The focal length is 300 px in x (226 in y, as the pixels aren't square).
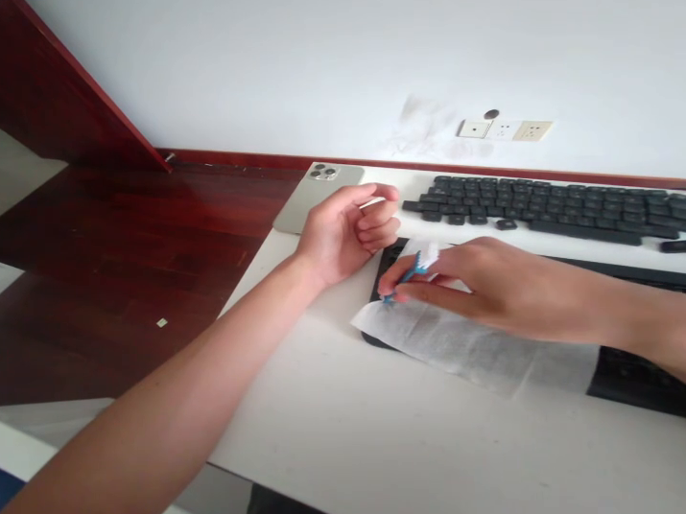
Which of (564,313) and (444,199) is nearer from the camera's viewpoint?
(564,313)

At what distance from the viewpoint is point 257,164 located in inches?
58.12

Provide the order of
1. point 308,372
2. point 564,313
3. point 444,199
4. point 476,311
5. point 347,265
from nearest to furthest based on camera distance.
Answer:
point 564,313, point 476,311, point 308,372, point 347,265, point 444,199

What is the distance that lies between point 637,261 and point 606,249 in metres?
0.02

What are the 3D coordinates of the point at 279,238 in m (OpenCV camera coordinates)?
(-0.078, -0.030, 0.356)

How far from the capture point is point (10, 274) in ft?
4.04

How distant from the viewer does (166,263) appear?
1248mm

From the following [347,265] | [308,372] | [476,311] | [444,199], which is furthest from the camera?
[444,199]

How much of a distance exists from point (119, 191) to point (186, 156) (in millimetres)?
501

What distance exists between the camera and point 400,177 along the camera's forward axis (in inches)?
16.19

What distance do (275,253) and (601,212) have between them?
355 millimetres

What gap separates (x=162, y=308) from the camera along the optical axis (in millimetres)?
1121

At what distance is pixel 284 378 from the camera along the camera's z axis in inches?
10.23

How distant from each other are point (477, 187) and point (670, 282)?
0.20m

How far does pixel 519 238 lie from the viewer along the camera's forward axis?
332mm

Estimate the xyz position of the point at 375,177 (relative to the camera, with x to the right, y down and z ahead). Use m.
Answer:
(0.043, -0.146, 0.411)

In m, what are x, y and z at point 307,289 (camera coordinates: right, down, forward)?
(-0.035, 0.040, 0.278)

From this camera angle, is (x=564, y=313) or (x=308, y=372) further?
(x=308, y=372)

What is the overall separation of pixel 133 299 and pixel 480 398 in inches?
53.00

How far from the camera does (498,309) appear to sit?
19.5 centimetres

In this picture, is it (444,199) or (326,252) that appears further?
(444,199)

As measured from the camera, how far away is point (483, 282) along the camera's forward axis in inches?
7.72

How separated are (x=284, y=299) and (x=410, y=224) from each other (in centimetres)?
18.5
